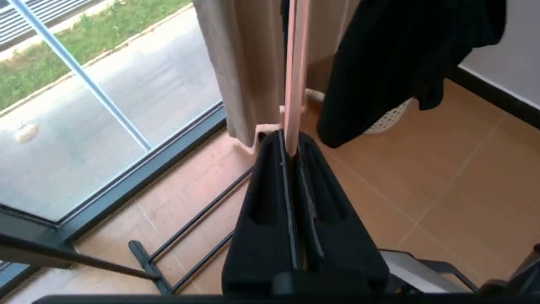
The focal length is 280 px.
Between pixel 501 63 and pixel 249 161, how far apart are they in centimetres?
131.0

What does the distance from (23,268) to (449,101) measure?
7.011 feet

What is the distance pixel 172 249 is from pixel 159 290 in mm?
157

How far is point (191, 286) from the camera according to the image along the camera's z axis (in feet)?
3.449

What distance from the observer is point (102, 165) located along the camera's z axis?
4.098ft

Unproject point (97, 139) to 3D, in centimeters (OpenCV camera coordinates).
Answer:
(-73.6, -4.8, 117.1)

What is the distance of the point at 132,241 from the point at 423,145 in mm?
1420

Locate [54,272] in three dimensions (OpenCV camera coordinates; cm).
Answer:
(-87.1, 49.4, 110.0)

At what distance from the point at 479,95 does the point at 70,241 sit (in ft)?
7.034

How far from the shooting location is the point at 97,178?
123.7 centimetres

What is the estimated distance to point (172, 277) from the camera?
1.072 metres

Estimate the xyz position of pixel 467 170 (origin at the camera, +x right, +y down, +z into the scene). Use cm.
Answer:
(94.7, 9.2, 129.4)

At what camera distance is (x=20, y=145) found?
0.948m

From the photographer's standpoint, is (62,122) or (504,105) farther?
(504,105)

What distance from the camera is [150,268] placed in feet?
3.514

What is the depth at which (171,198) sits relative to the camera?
4.044 ft

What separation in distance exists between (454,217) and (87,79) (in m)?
1.578

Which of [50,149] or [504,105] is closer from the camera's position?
[50,149]

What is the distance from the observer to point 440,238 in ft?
3.789

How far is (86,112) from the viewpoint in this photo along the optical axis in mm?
1052
